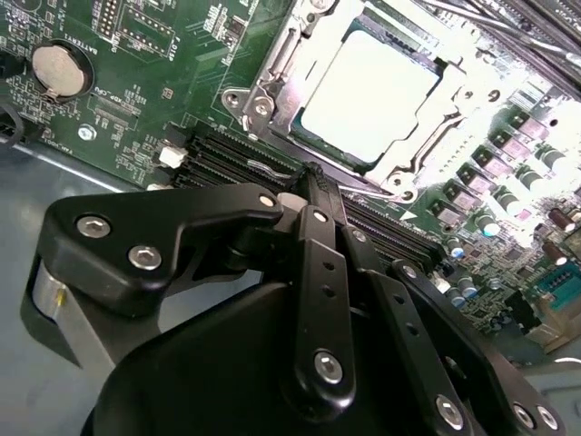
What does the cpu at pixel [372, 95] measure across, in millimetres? 43 mm.
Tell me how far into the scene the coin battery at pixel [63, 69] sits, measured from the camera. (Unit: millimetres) 144 mm.
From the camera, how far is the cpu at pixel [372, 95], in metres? 0.145 m.
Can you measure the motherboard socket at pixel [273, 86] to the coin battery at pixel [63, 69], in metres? 0.086 m.
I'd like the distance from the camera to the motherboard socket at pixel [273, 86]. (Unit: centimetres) 14.9 cm.
